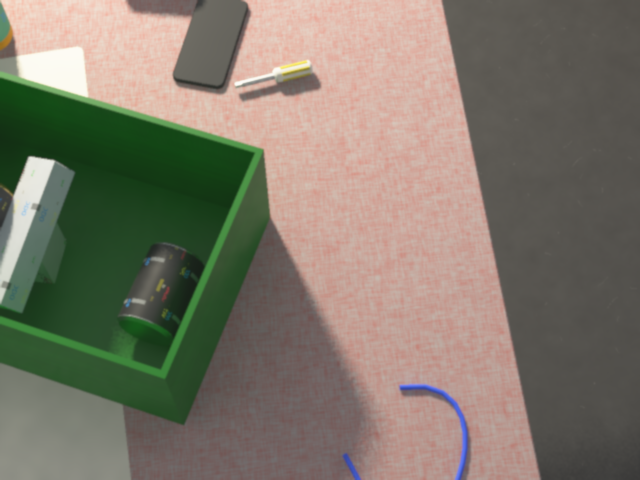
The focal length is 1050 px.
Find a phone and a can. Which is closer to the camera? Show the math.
Phone: at (210, 43), depth ≈ 150.8 cm
Can: at (161, 293), depth ≈ 125.9 cm
Compare the depths: 125.9 < 150.8
Answer: can
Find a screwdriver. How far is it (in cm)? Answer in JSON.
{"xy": [281, 74], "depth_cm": 147.0}
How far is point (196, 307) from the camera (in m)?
1.152
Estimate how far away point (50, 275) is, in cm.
132.4
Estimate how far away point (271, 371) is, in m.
1.294
